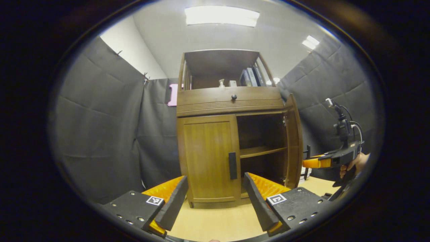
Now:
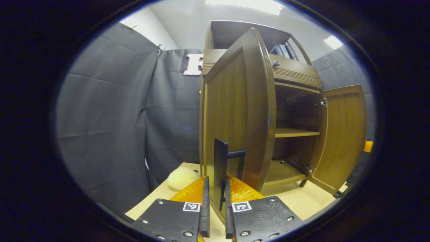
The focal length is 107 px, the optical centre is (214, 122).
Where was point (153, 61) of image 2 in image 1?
[140, 92]
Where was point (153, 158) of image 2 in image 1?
[148, 179]
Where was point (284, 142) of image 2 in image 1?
[262, 159]
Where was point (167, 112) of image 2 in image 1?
[156, 140]
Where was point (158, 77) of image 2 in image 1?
[146, 108]
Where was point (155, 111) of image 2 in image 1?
[146, 140]
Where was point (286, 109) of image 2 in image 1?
[259, 129]
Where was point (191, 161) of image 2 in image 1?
hidden
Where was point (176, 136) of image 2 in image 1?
[166, 161]
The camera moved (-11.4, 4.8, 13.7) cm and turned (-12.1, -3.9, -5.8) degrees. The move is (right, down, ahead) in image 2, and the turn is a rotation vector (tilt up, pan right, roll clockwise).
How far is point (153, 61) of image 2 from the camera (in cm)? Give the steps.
Match in image 1: (140, 92)
Lens distortion: too large to triangulate
Depth by eye ≈ 94.8 cm
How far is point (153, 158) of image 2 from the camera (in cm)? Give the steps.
Match in image 1: (148, 179)
Lens distortion: too large to triangulate
Depth by eye ≈ 92.6 cm
